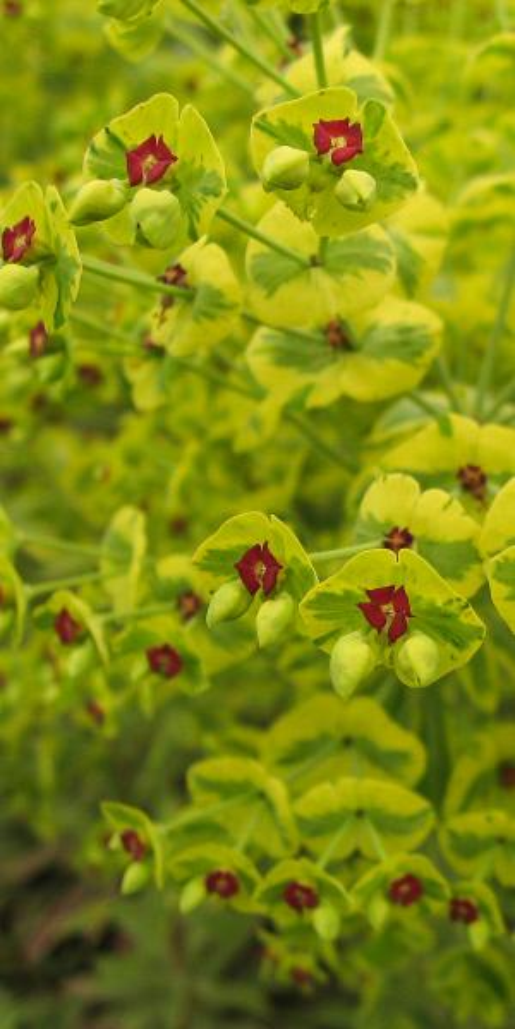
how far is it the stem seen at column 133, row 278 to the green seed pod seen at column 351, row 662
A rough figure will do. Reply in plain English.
My estimate is 4 centimeters.
